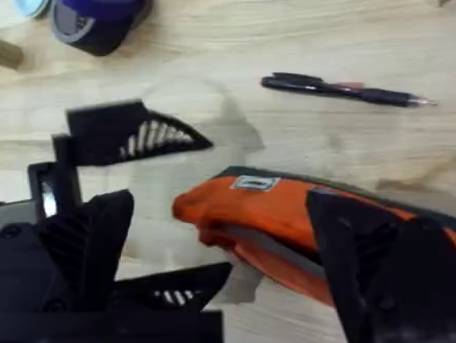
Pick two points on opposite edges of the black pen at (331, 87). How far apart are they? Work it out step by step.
True size ≈ 14.3 cm
Opposite edges: (263, 78), (436, 103)
Size in pixels = √((436 - 263)² + (103 - 78)²) = 175 px
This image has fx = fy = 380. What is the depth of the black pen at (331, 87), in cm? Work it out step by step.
Depth = focal length · true size / size in pixels = 380 · 14.3 / 175 = 31.1 cm
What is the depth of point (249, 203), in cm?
25.9
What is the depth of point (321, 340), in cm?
31.6
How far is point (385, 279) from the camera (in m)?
0.12
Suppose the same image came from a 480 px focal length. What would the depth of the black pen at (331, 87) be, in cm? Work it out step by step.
Depth = focal length · true size / size in pixels = 480 · 14.3 / 175 = 39.2 cm
